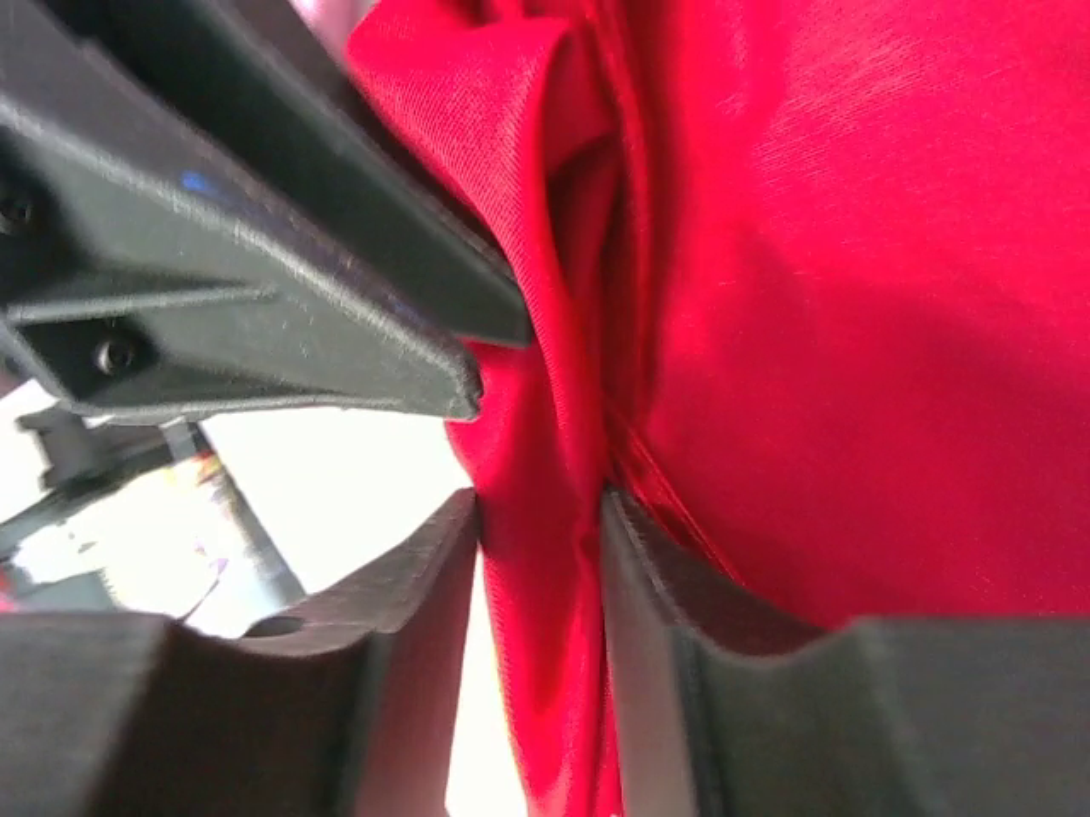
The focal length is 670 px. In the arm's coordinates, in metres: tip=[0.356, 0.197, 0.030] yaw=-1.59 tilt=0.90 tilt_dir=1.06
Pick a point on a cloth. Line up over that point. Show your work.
Cloth: at (789, 225)
Going straight down, the gripper lands at: (539, 502)
Offset right in the image ≈ 0.040 m
Offset up in the image ≈ 0.065 m
Image right, in the arm's axes = (cos(yaw), sin(yaw)) = (cos(-1.59), sin(-1.59)) = (-0.019, -1.000)
Image up, in the arm's axes = (-sin(yaw), cos(yaw)) = (1.000, -0.019)
Move = offset right × image right + offset up × image up = 0.040 × (-0.019, -1.000) + 0.065 × (1.000, -0.019) = (0.064, -0.041) m
New position = tip + move = (0.356, 0.197) + (0.064, -0.041) = (0.420, 0.156) m
Length of the move = √(0.064² + (-0.041)²) = 0.076 m
Lined up before moving (within 0.02 m)? 0.076 ≥ 0.02, so no
